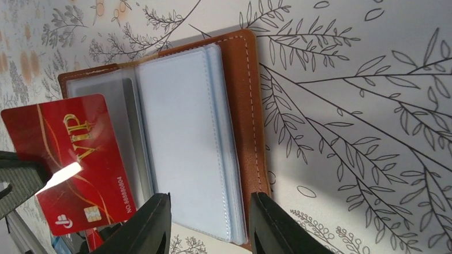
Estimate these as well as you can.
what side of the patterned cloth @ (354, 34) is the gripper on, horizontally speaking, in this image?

left

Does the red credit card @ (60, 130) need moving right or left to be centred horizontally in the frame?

right

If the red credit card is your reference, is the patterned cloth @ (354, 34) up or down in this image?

up

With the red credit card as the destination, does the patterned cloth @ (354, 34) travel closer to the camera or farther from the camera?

farther

